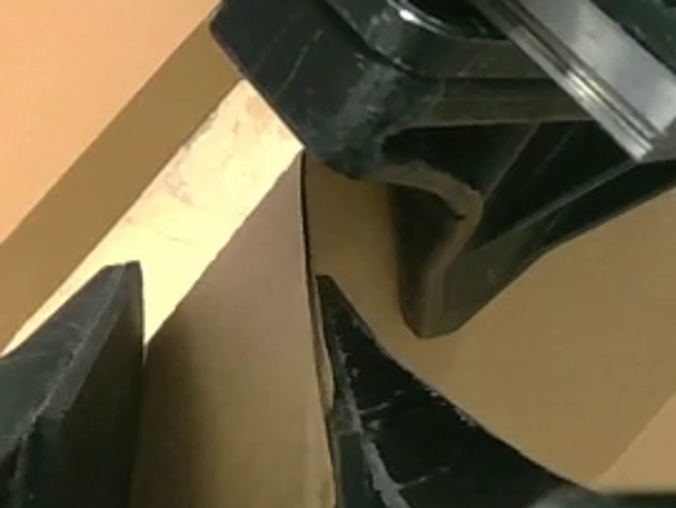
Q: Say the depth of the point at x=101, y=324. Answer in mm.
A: about 116 millimeters
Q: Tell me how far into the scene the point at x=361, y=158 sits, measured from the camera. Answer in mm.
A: about 90 millimeters
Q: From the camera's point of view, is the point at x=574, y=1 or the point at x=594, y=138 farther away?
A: the point at x=594, y=138
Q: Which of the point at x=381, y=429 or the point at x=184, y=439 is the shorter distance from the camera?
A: the point at x=381, y=429
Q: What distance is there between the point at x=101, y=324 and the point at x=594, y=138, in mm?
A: about 78 millimeters
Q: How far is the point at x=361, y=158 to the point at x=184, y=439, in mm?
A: about 56 millimeters
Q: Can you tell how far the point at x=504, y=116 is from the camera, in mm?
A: about 96 millimeters
